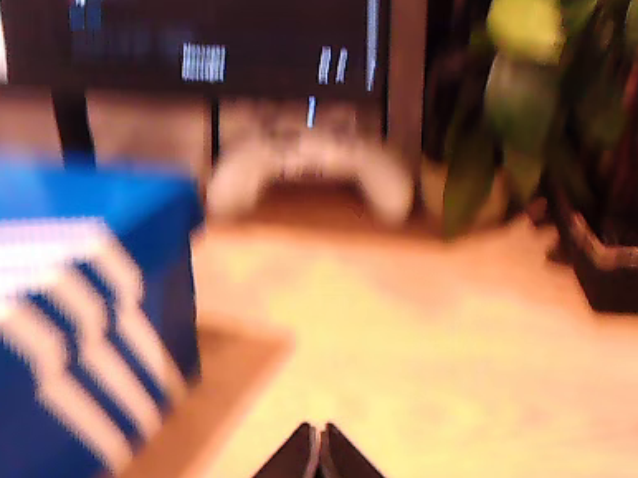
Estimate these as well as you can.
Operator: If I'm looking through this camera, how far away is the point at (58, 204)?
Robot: about 32.0cm
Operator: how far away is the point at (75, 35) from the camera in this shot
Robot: about 47.5cm
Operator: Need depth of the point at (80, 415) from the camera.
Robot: about 29.4cm
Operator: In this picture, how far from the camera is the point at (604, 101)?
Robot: about 42.5cm
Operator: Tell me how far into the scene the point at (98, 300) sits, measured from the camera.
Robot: about 28.9cm
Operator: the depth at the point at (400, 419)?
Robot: about 35.8cm
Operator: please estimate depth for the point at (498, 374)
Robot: about 38.7cm
